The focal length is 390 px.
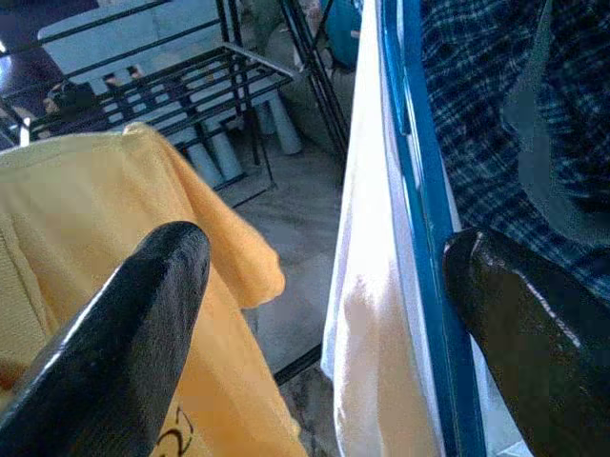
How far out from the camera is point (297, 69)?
0.771 meters

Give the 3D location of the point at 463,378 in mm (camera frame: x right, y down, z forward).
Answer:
(37, 36, 91)

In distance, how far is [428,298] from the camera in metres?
0.100

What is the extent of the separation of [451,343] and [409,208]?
0.140 ft

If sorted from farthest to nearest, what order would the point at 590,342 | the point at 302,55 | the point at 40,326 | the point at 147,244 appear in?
the point at 302,55 → the point at 40,326 → the point at 147,244 → the point at 590,342

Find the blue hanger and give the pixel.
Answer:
(419,219)

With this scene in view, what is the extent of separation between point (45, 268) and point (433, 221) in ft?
0.560

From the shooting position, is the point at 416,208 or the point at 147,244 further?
the point at 416,208

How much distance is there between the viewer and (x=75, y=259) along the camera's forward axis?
18.6 centimetres

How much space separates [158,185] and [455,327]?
203mm

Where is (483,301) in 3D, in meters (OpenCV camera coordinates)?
(0.038, 0.016, 0.084)

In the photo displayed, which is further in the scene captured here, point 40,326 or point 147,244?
point 40,326

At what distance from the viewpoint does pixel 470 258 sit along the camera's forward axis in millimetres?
90

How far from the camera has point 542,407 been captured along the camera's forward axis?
6.7cm

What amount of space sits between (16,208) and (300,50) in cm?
68.6

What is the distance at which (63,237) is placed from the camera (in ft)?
0.618

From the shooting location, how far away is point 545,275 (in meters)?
0.070

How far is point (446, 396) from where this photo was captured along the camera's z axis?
93 mm
